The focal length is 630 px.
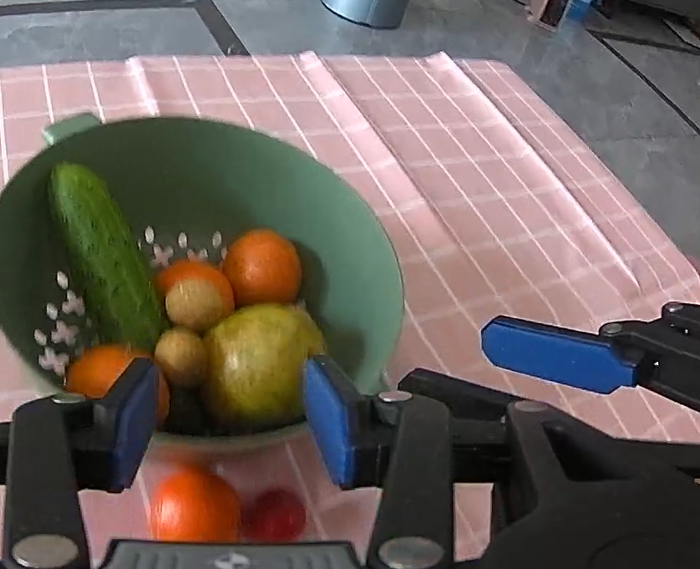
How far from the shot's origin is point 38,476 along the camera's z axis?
0.237ft

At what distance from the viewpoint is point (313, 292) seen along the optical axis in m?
0.36

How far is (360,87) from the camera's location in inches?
22.02

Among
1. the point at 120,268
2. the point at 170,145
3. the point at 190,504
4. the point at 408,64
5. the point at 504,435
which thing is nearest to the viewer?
the point at 504,435

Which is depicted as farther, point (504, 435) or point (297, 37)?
point (297, 37)

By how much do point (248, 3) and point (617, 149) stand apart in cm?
106.9

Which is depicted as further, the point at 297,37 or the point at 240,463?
the point at 297,37

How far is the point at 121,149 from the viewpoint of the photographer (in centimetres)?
31.2

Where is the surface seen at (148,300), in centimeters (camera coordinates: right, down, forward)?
(-9.3, 0.8, 27.9)

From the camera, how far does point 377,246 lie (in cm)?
31.6

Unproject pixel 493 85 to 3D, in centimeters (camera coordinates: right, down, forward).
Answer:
(16.4, -21.3, 65.0)

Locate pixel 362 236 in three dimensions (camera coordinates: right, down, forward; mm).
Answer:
(6, -25, 325)

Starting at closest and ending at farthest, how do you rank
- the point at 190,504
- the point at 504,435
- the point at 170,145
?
the point at 504,435 < the point at 190,504 < the point at 170,145

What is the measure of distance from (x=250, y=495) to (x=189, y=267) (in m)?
0.12

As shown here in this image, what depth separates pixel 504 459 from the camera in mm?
99

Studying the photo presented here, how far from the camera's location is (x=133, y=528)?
25.6 cm

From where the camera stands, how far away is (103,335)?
273 mm

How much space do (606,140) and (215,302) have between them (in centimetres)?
157.8

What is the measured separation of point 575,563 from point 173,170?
0.32m

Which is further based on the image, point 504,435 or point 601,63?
point 601,63

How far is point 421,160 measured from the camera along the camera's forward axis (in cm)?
51.0

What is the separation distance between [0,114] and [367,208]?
0.28m

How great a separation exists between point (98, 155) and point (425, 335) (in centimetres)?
22.2
